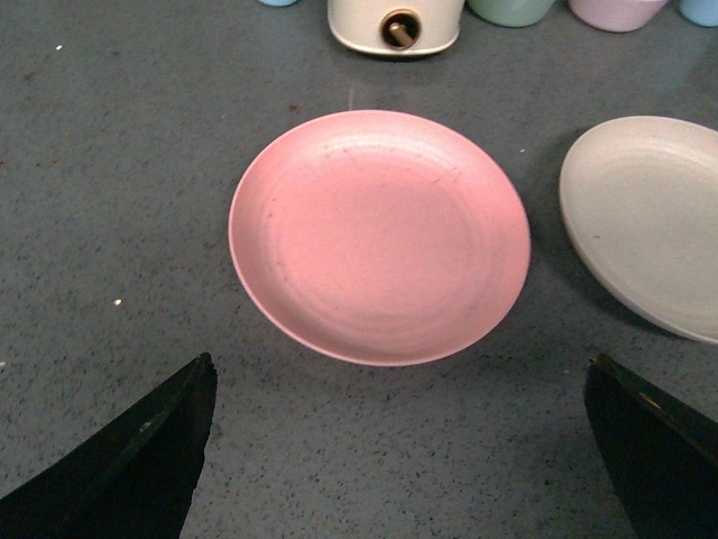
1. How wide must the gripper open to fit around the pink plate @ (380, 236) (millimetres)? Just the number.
219
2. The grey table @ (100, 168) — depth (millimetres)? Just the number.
374
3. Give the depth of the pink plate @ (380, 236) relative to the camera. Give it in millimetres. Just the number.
357
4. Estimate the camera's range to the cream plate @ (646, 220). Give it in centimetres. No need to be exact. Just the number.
37
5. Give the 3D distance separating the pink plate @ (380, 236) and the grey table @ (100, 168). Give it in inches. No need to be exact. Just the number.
10
